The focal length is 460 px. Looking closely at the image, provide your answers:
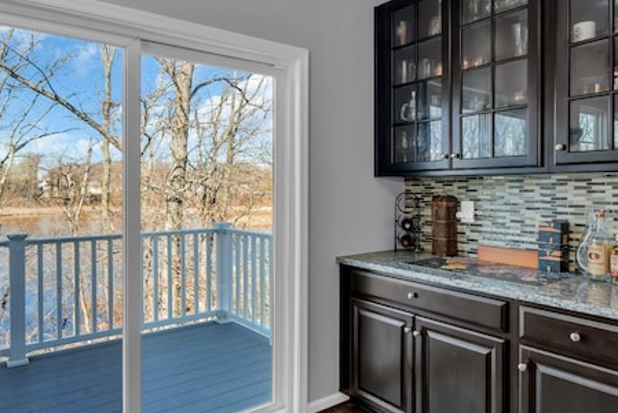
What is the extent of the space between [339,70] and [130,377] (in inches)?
80.8

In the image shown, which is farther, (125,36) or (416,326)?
(416,326)

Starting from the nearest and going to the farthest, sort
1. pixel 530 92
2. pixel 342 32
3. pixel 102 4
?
pixel 102 4 < pixel 530 92 < pixel 342 32

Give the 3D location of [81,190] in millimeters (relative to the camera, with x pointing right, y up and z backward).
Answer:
(-1017, 71, -1946)

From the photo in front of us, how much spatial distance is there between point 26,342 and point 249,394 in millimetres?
1276

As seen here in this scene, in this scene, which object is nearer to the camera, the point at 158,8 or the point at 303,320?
the point at 158,8

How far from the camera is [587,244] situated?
2347 millimetres

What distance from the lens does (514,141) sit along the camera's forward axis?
7.79 feet

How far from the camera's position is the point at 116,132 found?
79.3 inches

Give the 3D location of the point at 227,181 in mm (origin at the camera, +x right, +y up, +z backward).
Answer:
(-457, 142, -2502)

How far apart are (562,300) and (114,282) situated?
1.89 m

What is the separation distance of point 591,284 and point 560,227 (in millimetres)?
352

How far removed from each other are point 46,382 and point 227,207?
1.21 metres

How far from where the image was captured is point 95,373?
2.03m

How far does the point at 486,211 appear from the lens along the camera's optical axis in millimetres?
2844

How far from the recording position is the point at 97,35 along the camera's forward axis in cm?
192

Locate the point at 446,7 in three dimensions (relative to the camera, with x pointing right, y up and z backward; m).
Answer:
(0.76, 1.11, -2.61)

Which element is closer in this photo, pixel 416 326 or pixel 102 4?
pixel 102 4

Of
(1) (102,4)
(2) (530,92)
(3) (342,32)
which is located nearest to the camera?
(1) (102,4)

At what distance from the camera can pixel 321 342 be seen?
2.80 m

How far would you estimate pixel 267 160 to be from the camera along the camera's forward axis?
2.61 m

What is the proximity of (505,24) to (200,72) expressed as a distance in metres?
1.57

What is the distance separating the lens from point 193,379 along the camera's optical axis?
2.54 metres
